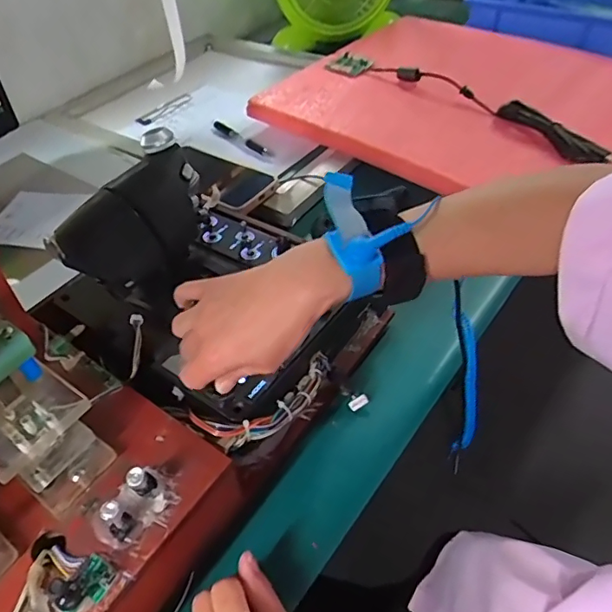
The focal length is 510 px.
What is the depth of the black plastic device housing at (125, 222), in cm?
45.4
